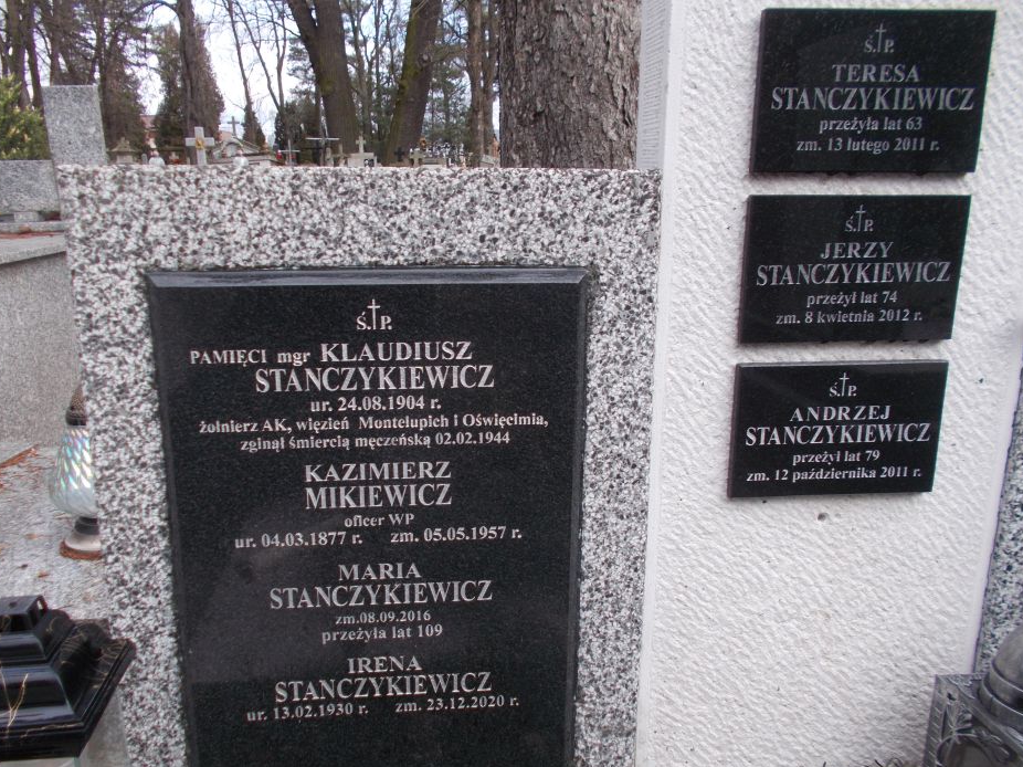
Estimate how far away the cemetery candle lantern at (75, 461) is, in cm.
152.6
